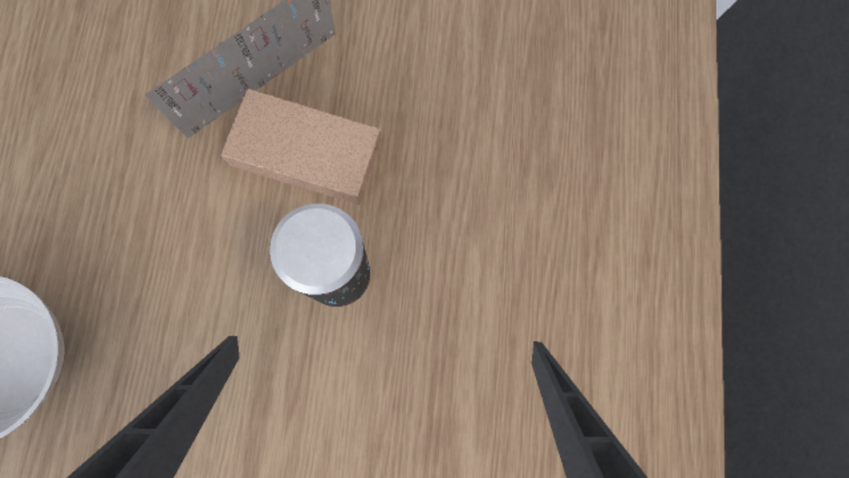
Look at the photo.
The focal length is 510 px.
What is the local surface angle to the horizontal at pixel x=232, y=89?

90°.

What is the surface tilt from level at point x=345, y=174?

0°.

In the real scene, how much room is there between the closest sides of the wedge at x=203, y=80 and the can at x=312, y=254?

14.6 cm.

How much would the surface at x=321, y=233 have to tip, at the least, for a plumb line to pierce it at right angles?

0°.

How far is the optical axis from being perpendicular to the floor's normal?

78°.

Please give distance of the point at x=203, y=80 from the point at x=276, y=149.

7.2 cm.

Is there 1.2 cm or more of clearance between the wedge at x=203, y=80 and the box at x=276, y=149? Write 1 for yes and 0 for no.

0

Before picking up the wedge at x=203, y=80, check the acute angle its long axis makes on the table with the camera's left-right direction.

41°.

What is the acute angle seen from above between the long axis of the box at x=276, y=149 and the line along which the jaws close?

15°.

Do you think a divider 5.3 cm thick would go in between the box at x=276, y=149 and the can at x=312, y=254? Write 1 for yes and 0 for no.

0

